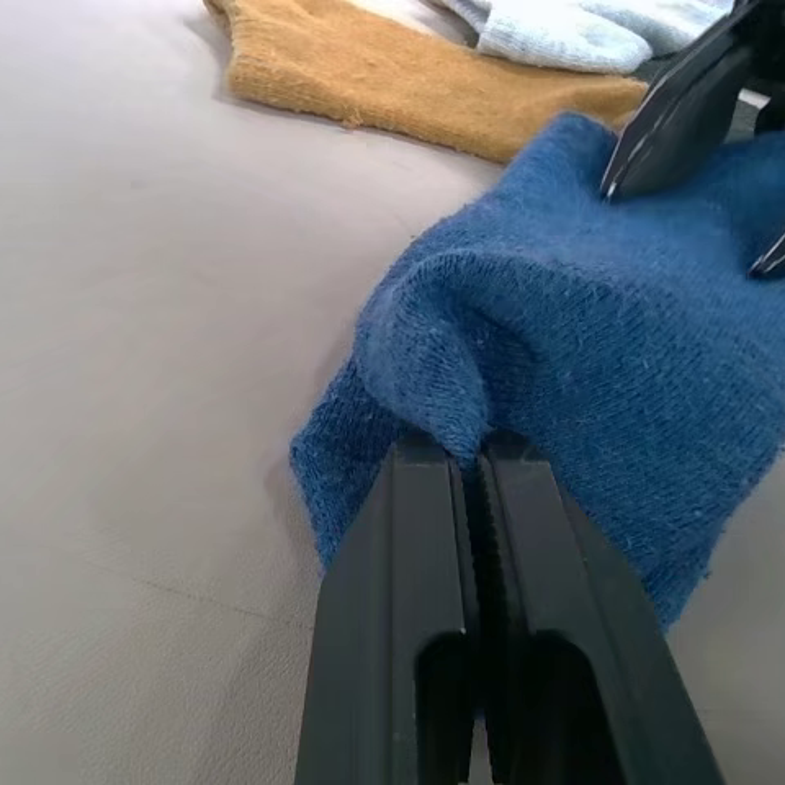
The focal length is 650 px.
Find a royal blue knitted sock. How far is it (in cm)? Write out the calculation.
Pixel: (638, 394)
Edge pixels: (398, 258), (775, 459)
Size in the image = sqrt((775 - 398)^2 + (459 - 258)^2) = 427 px
Physical size: about 7.1 cm
Distance = focal length * physical size / size in the image = 650 * 7.1 / 427 = 10.8 cm
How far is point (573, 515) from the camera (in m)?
0.071
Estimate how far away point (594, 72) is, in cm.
24.1
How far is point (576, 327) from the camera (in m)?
0.102
